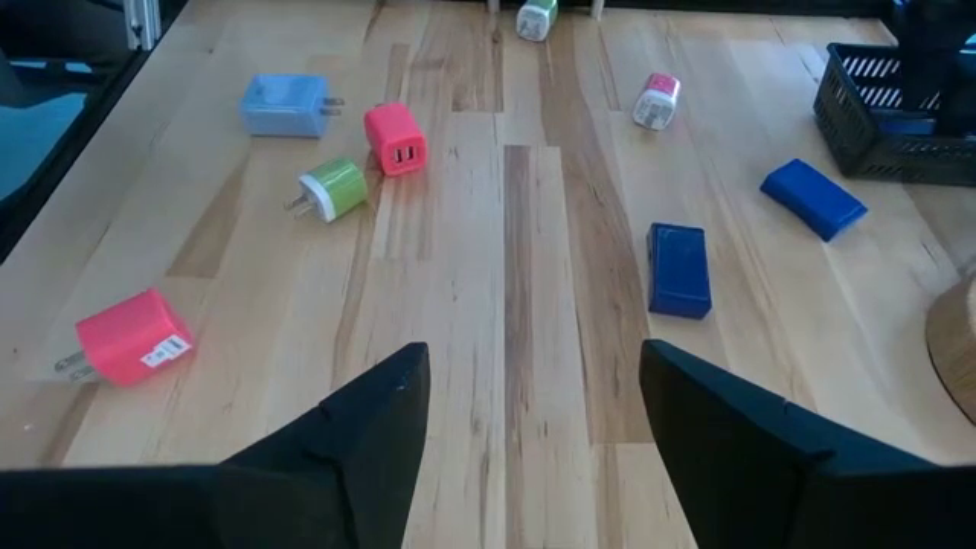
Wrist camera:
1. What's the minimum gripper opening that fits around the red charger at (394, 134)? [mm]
Just about 36 mm.
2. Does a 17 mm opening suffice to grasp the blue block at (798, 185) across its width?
nope
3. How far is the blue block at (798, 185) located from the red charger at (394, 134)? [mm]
~291 mm
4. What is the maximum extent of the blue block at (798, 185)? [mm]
About 60 mm.
